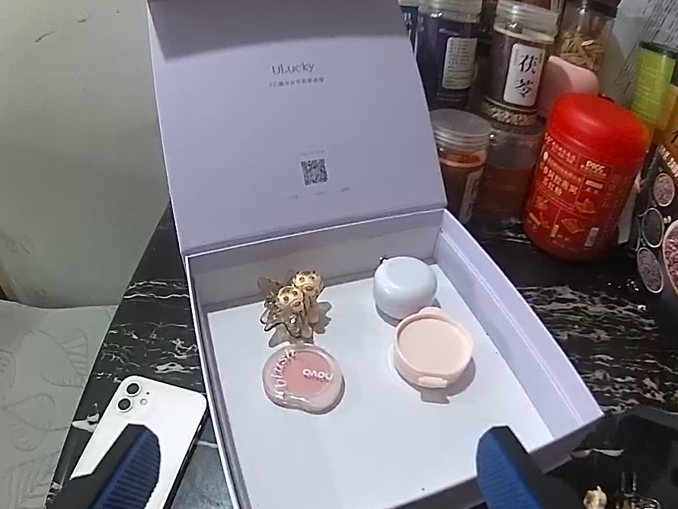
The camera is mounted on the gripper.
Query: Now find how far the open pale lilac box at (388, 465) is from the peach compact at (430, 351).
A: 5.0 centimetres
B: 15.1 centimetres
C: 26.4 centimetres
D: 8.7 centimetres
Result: D: 8.7 centimetres
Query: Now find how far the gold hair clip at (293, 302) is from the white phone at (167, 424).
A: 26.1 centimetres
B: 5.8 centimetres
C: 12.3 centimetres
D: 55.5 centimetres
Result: C: 12.3 centimetres
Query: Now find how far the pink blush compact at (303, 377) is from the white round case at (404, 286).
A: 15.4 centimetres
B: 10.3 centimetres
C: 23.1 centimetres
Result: B: 10.3 centimetres
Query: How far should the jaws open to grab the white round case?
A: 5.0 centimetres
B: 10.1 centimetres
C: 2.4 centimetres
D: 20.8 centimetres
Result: A: 5.0 centimetres
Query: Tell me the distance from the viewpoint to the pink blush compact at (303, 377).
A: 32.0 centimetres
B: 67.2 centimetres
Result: A: 32.0 centimetres
